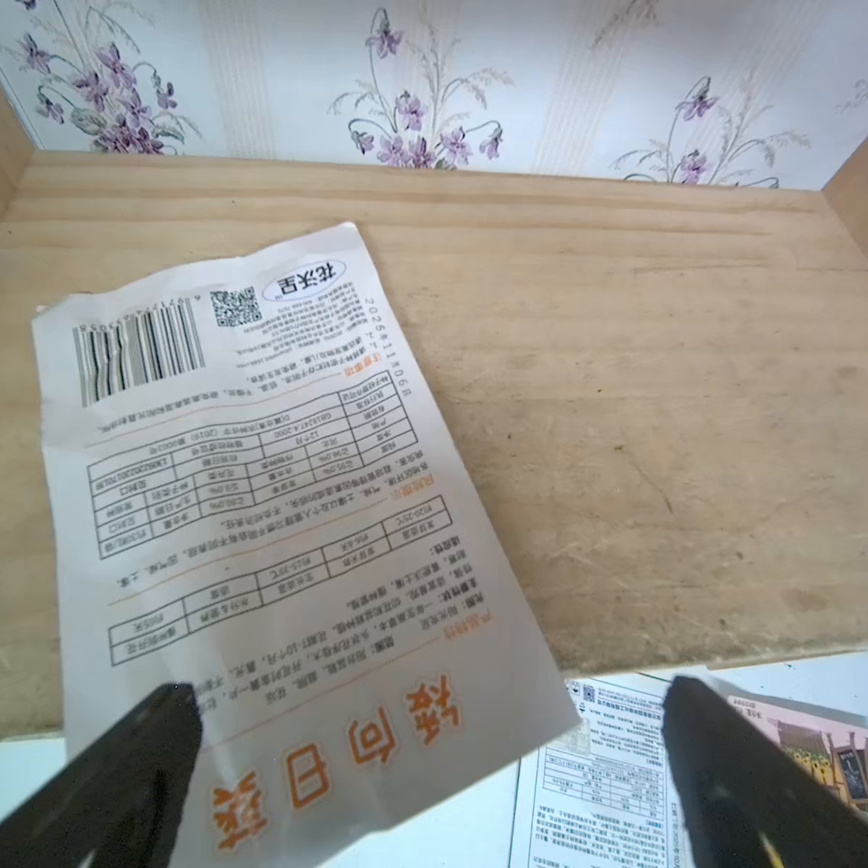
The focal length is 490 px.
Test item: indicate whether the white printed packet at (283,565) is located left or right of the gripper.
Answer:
Left
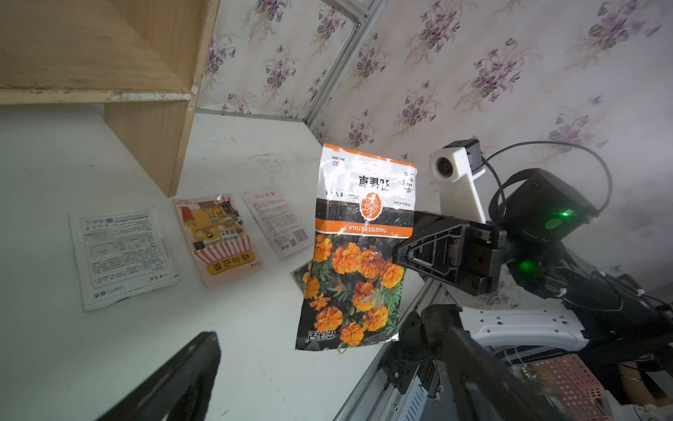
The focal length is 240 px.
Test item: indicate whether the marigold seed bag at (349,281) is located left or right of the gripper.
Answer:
Right
